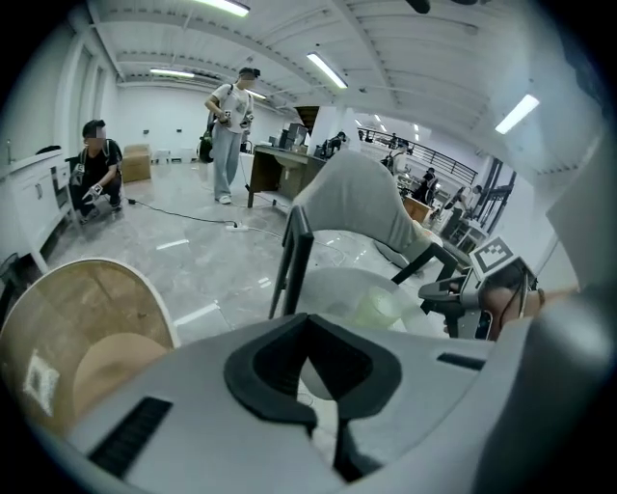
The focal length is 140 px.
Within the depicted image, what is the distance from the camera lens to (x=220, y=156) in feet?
4.741

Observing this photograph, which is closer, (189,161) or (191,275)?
(191,275)

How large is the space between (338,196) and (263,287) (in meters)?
0.691

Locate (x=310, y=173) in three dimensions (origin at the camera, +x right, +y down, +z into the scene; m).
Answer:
(0.043, -0.603, 1.165)

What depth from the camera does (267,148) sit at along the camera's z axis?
128.7 centimetres

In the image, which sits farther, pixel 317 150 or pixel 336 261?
pixel 317 150

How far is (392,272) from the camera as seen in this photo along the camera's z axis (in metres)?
1.413

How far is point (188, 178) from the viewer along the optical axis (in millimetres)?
2329

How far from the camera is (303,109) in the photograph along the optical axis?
450.6 cm

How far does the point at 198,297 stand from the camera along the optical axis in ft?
2.151

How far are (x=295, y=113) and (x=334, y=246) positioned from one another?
667.1 cm

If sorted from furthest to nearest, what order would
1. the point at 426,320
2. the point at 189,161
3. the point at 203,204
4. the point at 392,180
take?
the point at 189,161, the point at 203,204, the point at 392,180, the point at 426,320

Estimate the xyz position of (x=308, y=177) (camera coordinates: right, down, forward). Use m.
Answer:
(0.026, -0.571, 1.175)

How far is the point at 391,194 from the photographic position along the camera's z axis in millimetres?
471

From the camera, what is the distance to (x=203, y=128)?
3643 mm

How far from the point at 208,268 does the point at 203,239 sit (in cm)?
34.7

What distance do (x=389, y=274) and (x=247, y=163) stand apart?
2650 mm

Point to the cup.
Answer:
(377, 307)
